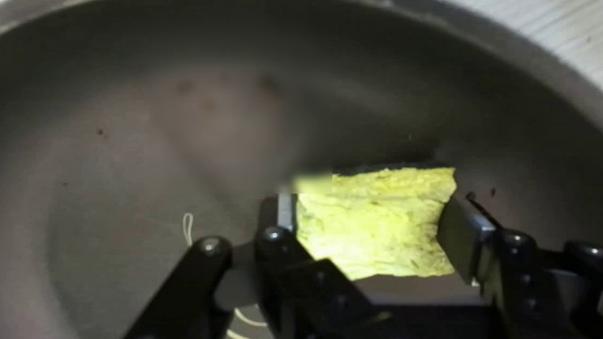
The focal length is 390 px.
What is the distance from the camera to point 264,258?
0.377ft

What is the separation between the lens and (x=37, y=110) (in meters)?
0.16

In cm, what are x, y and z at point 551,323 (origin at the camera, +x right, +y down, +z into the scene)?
(5.1, 3.2, 8.3)

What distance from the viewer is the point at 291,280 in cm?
9.8

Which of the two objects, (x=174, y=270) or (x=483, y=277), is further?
(x=483, y=277)

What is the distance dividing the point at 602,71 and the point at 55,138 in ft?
0.73

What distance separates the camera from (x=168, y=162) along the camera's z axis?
0.575ft

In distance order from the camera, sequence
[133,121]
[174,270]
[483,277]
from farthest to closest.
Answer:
1. [133,121]
2. [483,277]
3. [174,270]

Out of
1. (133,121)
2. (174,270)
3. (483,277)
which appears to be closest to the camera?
(174,270)

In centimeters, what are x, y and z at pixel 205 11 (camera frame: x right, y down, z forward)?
(-3.1, -5.2, 12.8)

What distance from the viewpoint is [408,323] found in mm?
91

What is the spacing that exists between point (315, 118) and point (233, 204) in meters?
0.06

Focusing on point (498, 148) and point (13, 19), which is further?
point (498, 148)

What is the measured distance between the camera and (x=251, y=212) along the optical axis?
0.606 feet

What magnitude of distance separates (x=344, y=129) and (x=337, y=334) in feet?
0.32

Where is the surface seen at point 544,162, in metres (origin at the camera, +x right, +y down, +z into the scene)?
(0.097, -0.003, 0.161)

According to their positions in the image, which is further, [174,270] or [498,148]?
[498,148]

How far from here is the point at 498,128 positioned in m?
0.16

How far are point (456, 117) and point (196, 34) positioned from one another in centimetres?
10.5

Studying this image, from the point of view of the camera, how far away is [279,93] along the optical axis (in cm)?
15.8

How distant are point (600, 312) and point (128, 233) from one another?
0.19m

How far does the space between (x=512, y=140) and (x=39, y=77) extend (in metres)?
0.18

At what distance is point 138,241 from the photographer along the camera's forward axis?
0.20 m
